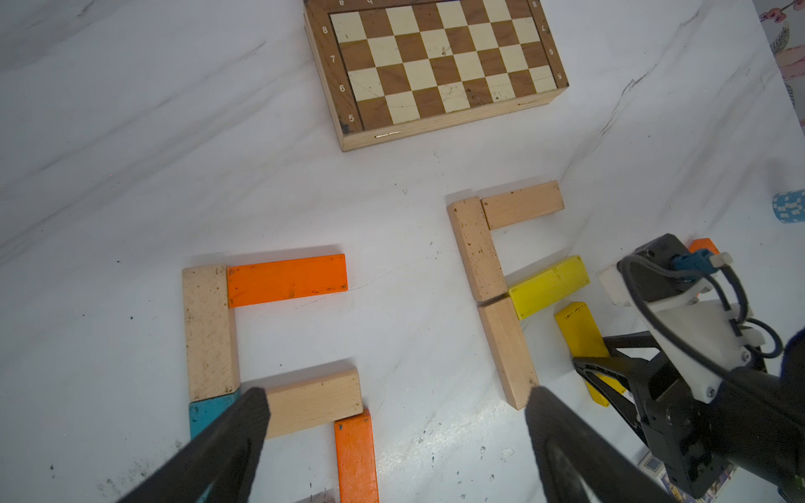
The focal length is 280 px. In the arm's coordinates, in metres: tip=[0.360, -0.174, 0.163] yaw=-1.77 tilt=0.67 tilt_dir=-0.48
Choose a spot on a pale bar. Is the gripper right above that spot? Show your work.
Pale bar: pixel (523, 204)
Spot straight below the gripper: (361, 339)
Gap right in the image ≈ 0.154 m
Gap up in the image ≈ 0.117 m
Image right, in the arm's axes = (cos(yaw), sin(yaw)) = (cos(-1.77), sin(-1.77)) = (-0.198, -0.980)
Image up, in the arm's axes = (-sin(yaw), cos(yaw)) = (0.980, -0.198)
Move = gap right * image right + gap up * image up = 0.154 * (-0.198, -0.980) + 0.117 * (0.980, -0.198) = (0.084, -0.174) m
Goal = tip + move = (0.360, -0.174) + (0.084, -0.174) = (0.444, -0.348) m
Length of the move = sqrt(0.084^2 + (-0.174)^2) = 0.193 m
Lined up (within 0.02 m)? 0.193 >= 0.02, so no
